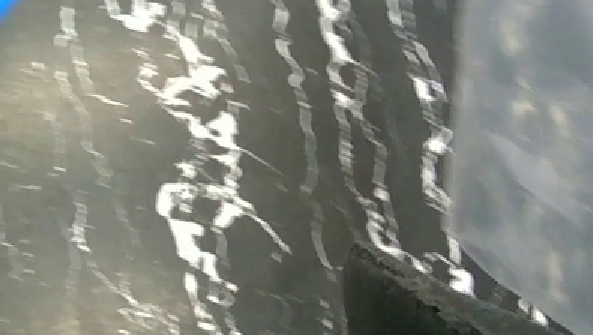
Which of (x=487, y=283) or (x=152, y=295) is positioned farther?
(x=487, y=283)

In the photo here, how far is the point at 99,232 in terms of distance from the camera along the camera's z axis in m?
0.358

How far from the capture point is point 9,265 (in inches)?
13.09

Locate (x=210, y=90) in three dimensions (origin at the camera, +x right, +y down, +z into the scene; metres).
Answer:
(-0.053, -0.047, 0.395)

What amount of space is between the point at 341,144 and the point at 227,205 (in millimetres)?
90

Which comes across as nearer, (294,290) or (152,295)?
(152,295)

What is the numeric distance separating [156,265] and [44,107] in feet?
0.369

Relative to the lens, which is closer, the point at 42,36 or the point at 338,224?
the point at 42,36

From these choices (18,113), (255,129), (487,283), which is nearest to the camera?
(18,113)

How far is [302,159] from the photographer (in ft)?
1.395

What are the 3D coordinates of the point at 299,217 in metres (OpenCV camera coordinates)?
(0.000, 0.032, 0.424)

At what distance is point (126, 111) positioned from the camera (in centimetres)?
36.8

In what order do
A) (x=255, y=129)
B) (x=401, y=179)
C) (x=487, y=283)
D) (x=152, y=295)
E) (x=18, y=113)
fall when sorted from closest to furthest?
(x=18, y=113)
(x=152, y=295)
(x=255, y=129)
(x=401, y=179)
(x=487, y=283)

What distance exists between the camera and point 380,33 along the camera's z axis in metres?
0.458

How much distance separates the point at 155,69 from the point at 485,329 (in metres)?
0.311

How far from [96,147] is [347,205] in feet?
0.561

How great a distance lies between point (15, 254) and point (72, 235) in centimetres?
3.3

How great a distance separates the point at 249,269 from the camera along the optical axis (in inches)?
15.96

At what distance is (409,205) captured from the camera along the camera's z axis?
0.466m

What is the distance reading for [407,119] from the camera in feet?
1.533

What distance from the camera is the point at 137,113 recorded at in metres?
0.371

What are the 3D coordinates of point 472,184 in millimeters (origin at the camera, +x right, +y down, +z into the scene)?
(118, 12, 486)

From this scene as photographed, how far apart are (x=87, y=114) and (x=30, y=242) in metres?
0.079
